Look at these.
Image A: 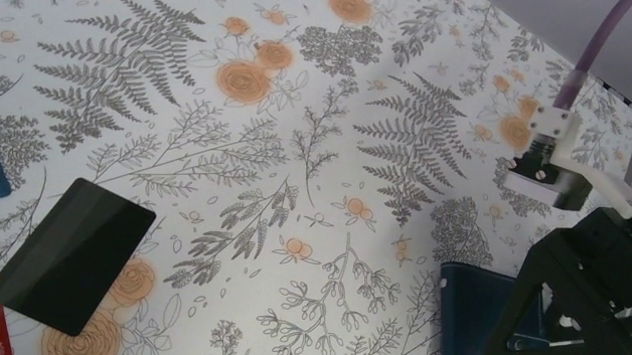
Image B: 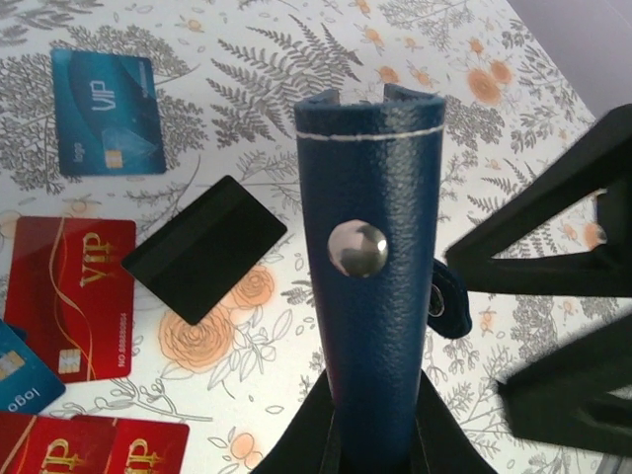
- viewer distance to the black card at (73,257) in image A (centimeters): 24.8
